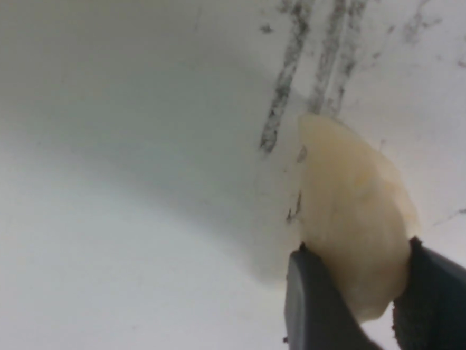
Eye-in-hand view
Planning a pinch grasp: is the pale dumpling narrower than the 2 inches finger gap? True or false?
True.

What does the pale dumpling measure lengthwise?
Maybe 1.7 inches.

